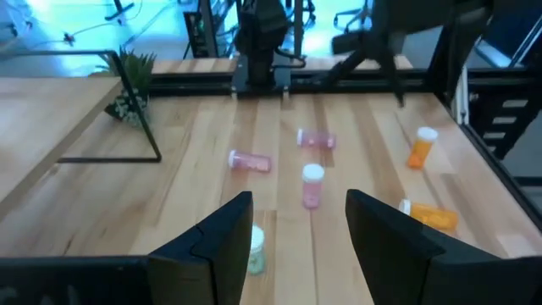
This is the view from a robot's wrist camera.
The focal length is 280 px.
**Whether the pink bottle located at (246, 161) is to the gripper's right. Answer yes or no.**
no

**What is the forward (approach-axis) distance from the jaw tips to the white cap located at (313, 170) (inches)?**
Roughly 8.2 in ahead of the tips.

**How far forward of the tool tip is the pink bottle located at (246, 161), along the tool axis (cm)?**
Roughly 29.0 cm.

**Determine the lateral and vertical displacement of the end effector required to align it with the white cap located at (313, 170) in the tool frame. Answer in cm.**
You'd move 3.7 cm right and 7.6 cm down.

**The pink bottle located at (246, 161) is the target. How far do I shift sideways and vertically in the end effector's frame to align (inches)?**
Shift 2.1 in left and 3.7 in down.

